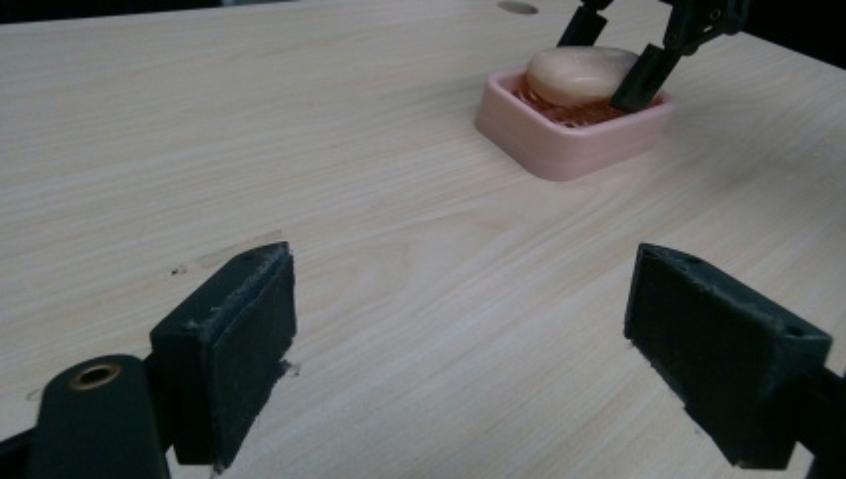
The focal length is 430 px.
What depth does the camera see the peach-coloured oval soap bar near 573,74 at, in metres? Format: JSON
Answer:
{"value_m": 0.270}
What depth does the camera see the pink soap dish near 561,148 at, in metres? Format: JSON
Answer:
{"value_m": 0.256}
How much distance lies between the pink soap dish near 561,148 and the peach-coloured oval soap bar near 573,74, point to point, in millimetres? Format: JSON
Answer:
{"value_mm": 53}
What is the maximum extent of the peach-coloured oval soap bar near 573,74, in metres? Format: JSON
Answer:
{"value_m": 0.060}
